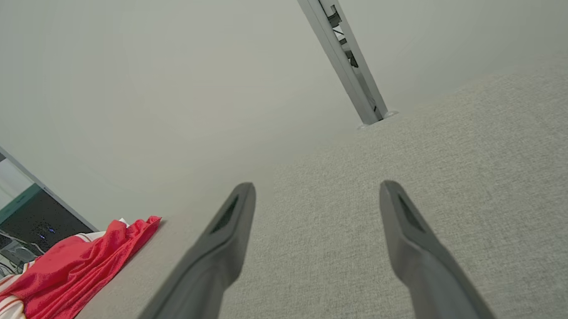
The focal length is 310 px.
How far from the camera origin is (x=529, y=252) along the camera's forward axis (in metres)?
0.17

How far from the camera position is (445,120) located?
30.3 cm

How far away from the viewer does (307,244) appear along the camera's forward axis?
27.8 centimetres

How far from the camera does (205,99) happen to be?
623 mm

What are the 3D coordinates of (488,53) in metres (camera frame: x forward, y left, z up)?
(0.463, -0.332, 0.172)

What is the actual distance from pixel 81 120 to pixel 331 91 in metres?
0.56

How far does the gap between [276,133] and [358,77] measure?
19.8cm

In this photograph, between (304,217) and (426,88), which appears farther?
(426,88)

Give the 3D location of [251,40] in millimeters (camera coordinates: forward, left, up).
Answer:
(540, 59, 210)

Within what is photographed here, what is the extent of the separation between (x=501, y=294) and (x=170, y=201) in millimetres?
753

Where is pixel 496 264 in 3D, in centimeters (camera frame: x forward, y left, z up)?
(17.5, -12.6, -6.3)

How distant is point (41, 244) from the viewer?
1.24 meters

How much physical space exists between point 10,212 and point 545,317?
5.089 feet

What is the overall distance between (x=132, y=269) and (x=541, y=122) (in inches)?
19.63

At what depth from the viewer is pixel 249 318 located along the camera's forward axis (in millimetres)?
255

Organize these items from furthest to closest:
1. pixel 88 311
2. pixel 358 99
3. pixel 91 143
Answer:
1. pixel 91 143
2. pixel 358 99
3. pixel 88 311

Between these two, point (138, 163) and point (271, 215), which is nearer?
point (271, 215)

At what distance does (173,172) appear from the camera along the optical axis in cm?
74.4

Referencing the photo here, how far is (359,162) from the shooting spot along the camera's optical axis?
33.1 centimetres

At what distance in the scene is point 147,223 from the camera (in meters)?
0.53

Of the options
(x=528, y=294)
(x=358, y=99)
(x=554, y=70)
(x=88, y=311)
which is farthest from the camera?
(x=358, y=99)

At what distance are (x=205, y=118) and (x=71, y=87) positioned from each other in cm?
30.0

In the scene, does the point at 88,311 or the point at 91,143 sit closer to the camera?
the point at 88,311
